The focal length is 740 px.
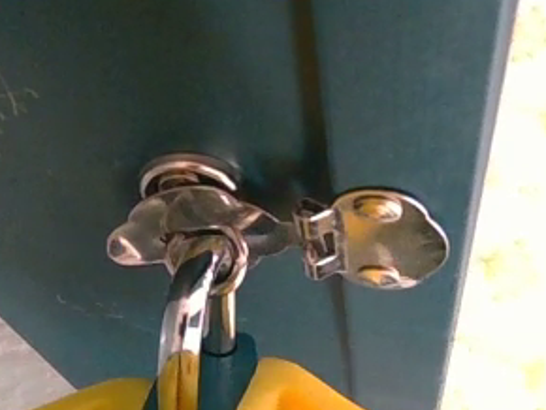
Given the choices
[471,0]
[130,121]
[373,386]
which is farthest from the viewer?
[373,386]

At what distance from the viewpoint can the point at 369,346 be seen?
11.7cm

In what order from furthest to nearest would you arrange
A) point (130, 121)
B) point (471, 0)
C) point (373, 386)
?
point (373, 386)
point (130, 121)
point (471, 0)

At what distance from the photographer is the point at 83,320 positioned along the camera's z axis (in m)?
0.130

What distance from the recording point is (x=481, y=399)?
673mm

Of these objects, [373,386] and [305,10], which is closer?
[305,10]

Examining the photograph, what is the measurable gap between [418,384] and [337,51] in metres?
0.085

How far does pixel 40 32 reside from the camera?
65mm

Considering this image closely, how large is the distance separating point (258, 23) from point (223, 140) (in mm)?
17

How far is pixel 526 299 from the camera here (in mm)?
677

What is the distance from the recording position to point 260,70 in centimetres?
6.2

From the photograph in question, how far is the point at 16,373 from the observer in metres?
0.235

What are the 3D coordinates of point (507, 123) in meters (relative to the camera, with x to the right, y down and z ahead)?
(0.213, -0.077, 0.708)

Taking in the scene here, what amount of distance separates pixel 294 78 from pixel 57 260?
64mm

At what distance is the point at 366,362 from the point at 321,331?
0.044 feet

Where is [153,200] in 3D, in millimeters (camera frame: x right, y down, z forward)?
(-13, -1, 79)

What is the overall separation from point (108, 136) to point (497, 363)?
2.124 feet

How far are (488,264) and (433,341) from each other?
1.979ft

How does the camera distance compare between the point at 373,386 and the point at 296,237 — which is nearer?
the point at 296,237

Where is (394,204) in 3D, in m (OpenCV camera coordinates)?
(0.012, 0.000, 0.075)

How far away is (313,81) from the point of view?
0.204 feet

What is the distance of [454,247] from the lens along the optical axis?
8.2cm
